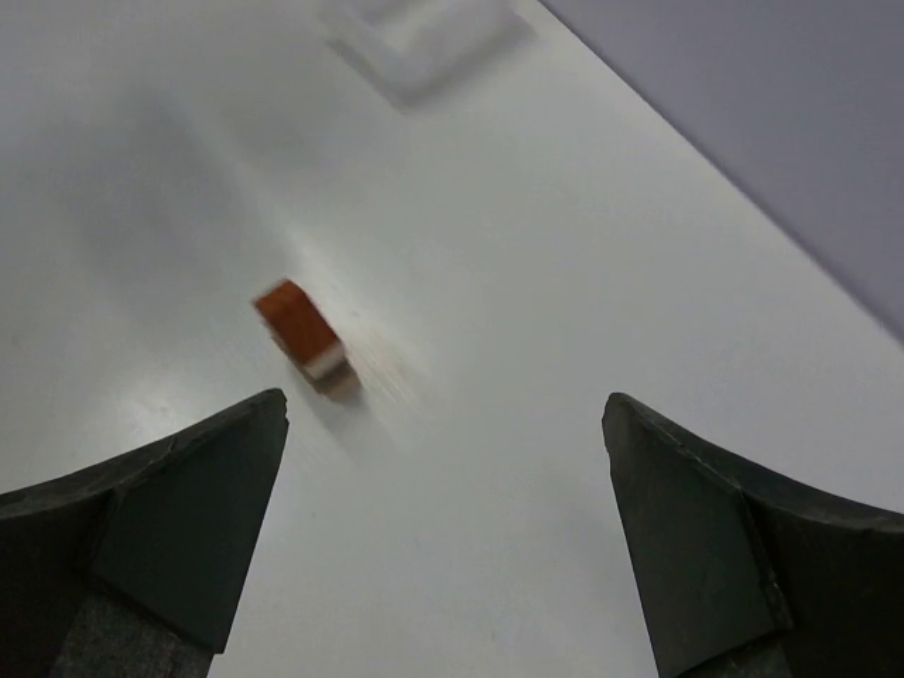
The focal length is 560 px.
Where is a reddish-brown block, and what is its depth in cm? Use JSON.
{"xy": [290, 314], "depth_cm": 36.2}
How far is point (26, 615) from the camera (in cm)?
6.4
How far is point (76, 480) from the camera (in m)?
0.087
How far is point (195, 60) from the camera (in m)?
0.557
